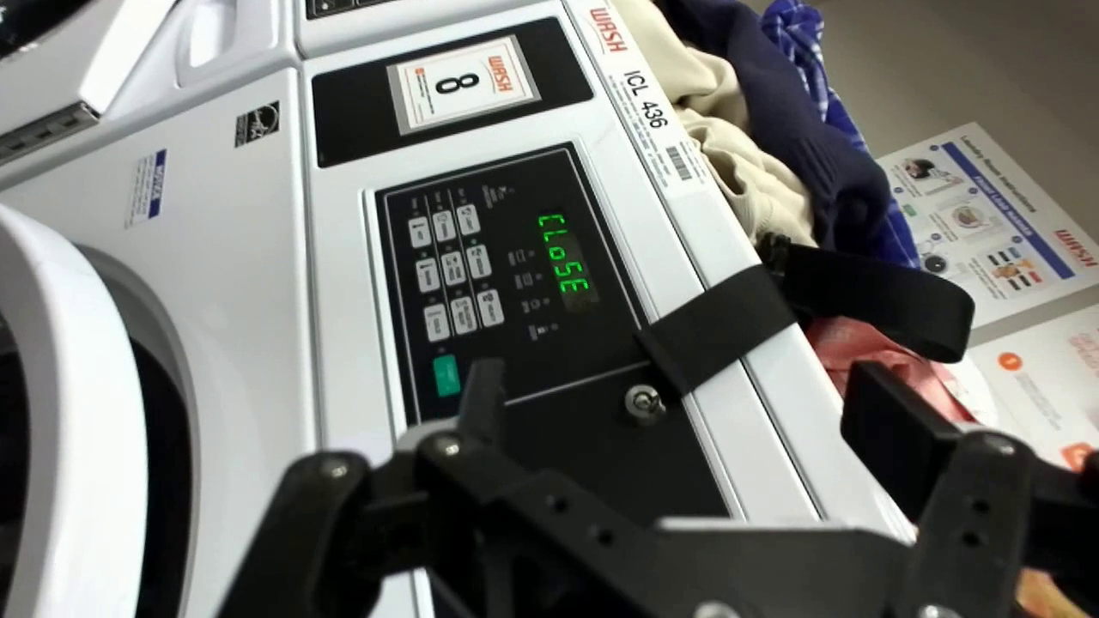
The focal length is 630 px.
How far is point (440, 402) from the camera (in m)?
0.325
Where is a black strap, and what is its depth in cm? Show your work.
Position in the image: (721, 327)
Edge pixels: (696, 297), (736, 360)
Apparent span = sqrt((736 - 696)**2 + (360 - 297)**2) = 75 px
Physical span ~ 3.9 cm
Distance = focal length * physical span / apparent span = 630 * 3.9 / 75 = 32.8 cm
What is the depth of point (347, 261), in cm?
38.8
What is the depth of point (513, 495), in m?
0.094
